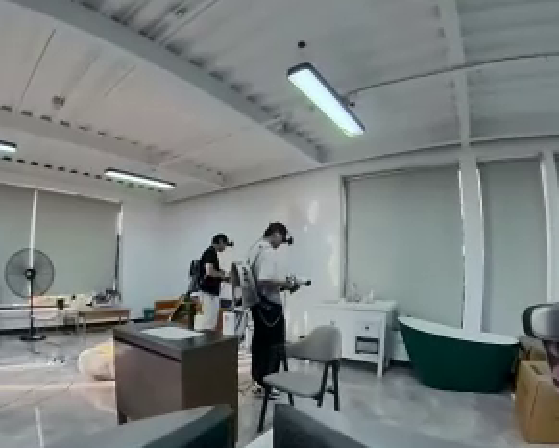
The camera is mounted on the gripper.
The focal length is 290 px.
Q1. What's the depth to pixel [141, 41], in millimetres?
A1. 1931mm or so.

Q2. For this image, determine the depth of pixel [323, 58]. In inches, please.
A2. It's 93.0in away.

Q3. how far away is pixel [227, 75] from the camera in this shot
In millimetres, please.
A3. Roughly 2569mm.

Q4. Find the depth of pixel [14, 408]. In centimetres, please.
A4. It's about 149.9cm away.

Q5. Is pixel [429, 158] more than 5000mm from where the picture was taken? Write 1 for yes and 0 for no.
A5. 0

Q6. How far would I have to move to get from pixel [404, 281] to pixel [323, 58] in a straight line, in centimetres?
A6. The distance is about 285.5cm.

